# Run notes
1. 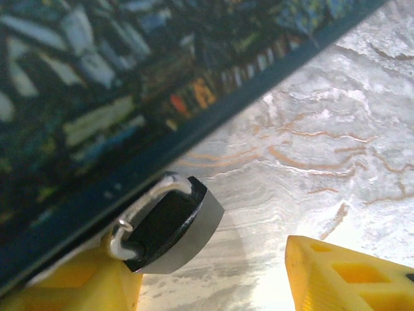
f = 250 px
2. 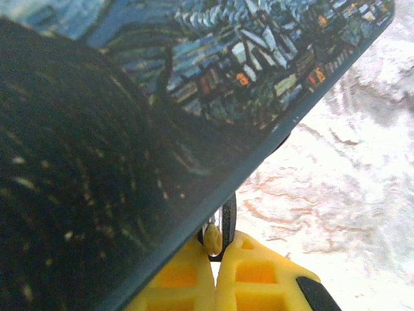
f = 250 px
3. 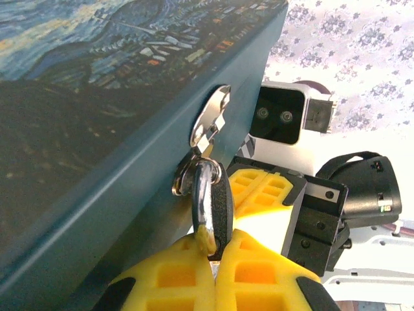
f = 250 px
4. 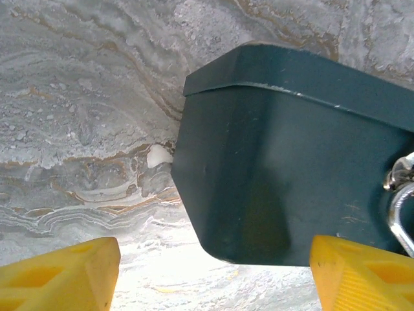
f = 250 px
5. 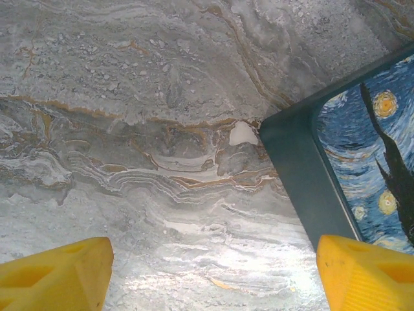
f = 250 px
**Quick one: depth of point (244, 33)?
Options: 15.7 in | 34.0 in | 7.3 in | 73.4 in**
7.3 in

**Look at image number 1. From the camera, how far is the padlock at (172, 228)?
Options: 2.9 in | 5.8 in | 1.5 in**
2.9 in

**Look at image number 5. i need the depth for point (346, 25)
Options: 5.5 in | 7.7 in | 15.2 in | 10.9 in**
7.7 in

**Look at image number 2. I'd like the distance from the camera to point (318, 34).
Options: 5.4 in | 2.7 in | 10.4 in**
2.7 in

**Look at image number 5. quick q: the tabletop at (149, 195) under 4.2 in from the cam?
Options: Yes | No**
No

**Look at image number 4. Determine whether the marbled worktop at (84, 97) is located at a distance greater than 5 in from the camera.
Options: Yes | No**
Yes

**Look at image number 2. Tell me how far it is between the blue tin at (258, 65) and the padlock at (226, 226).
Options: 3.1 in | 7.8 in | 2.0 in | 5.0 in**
2.0 in

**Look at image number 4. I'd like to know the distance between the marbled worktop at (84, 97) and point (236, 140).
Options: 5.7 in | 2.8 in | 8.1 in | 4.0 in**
5.7 in

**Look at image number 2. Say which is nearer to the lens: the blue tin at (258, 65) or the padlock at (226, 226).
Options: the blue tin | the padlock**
the blue tin

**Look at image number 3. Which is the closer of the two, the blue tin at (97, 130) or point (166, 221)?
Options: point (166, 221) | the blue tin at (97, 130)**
the blue tin at (97, 130)

